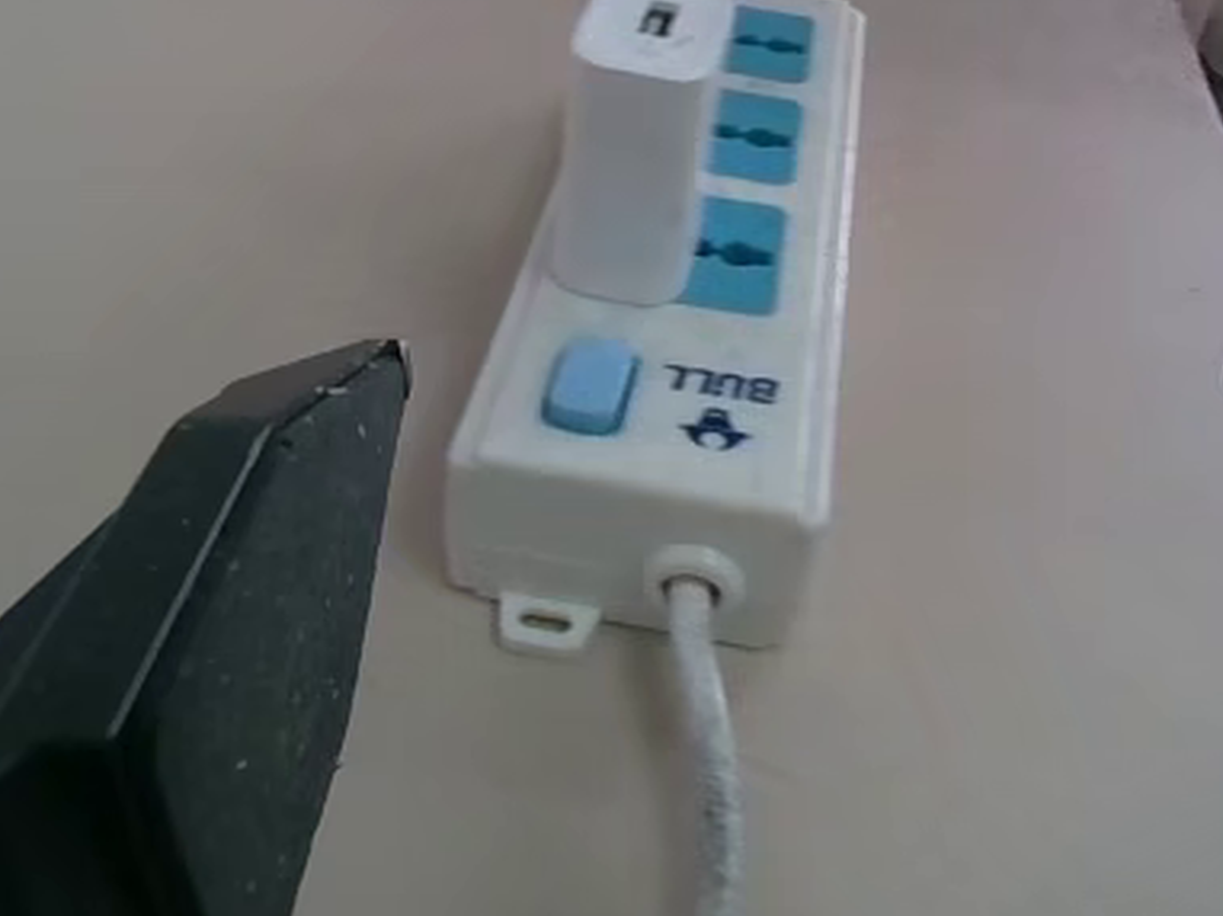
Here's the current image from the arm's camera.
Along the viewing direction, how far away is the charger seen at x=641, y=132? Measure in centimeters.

20.1 cm

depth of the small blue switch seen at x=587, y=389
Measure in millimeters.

202 mm

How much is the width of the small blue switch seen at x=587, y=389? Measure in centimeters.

1.4 cm

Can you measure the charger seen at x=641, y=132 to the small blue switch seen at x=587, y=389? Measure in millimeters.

42 mm

